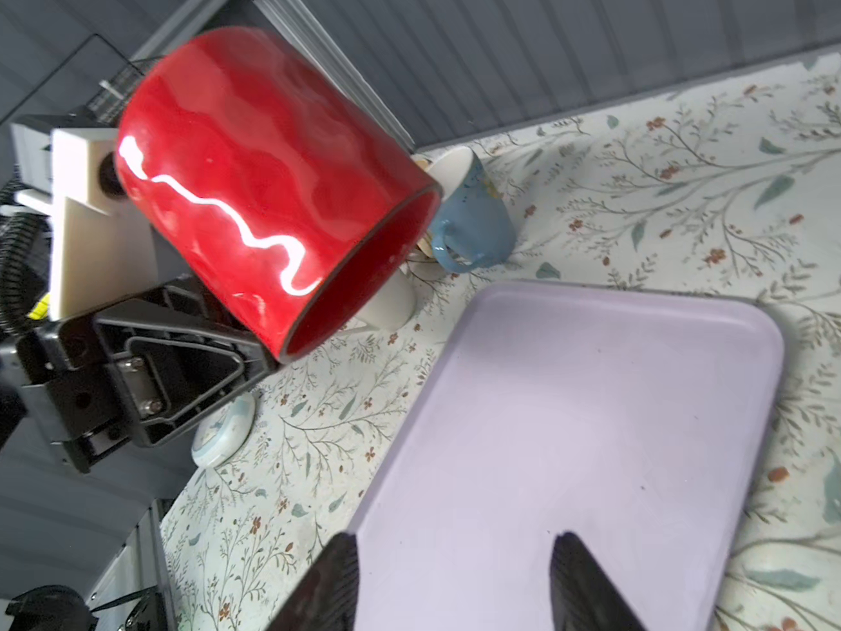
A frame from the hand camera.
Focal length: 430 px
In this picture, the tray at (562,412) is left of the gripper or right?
right
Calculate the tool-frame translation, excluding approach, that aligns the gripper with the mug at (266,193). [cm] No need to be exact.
left 6cm, up 6cm
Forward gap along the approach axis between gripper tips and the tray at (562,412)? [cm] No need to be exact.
about 19cm
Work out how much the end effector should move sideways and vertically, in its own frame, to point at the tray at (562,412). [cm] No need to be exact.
right 8cm, down 12cm
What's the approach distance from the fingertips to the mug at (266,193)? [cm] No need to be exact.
about 7cm
